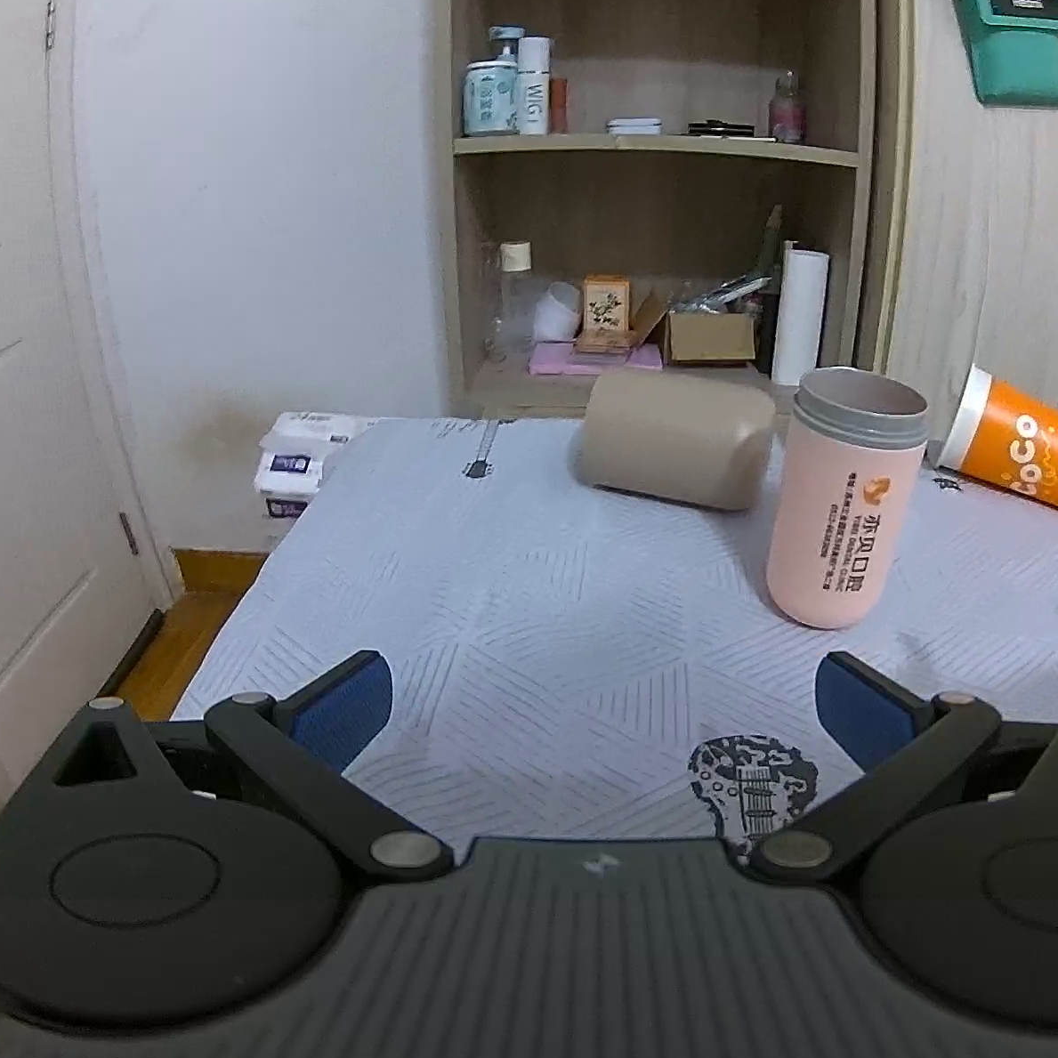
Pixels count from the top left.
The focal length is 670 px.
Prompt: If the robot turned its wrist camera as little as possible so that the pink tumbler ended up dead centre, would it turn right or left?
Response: right

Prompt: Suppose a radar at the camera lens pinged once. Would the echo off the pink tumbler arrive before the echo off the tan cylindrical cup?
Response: yes

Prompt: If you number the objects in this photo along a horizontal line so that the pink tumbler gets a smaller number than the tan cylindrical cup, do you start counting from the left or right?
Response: right

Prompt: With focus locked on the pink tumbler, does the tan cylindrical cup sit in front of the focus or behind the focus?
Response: behind the focus

